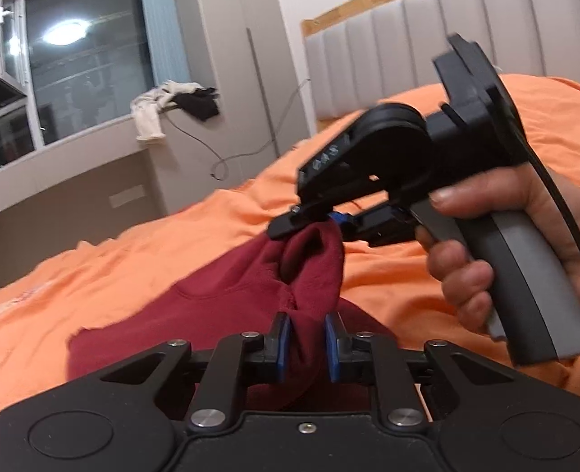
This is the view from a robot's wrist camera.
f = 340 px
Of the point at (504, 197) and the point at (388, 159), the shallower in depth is the point at (504, 197).
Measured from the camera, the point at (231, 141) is 1.92 m away.
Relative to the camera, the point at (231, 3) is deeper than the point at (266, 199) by 1.07 m.
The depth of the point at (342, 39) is 1.25 m.
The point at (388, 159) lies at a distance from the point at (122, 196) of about 2.31 m.
